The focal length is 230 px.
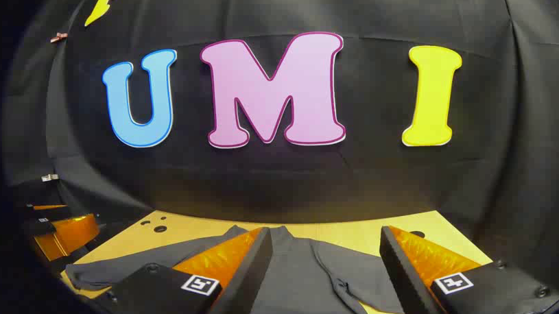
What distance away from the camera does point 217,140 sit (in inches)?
22.99

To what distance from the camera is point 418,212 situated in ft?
1.99

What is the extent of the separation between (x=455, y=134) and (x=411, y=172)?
18.7cm

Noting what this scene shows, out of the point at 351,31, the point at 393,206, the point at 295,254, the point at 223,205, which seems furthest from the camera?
the point at 223,205

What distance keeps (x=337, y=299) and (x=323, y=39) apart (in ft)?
2.20

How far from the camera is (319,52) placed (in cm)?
47.2

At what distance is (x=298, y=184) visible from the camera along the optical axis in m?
0.62

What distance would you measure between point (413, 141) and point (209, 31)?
662mm

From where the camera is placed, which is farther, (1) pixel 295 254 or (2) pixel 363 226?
(2) pixel 363 226

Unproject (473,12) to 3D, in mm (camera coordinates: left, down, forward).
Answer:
(-583, -509, 330)

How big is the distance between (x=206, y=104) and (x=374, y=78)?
449 mm

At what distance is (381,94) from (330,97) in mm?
132

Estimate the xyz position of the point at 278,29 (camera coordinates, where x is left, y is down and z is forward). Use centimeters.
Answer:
(1.7, -35.8, 46.8)

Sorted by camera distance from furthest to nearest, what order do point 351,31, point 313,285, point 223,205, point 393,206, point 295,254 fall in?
point 223,205
point 393,206
point 295,254
point 351,31
point 313,285

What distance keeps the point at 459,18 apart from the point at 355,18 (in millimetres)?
351

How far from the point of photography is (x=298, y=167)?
23.34 inches

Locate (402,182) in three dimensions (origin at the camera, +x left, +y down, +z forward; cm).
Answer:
(-35.6, 9.5, 57.3)

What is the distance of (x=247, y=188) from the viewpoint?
65.6 centimetres

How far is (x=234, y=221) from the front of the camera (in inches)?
29.58

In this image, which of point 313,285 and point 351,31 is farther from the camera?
point 351,31

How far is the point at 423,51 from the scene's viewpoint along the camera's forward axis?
0.42 metres

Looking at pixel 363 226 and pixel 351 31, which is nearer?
pixel 351 31

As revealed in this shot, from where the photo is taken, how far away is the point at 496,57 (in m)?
0.36
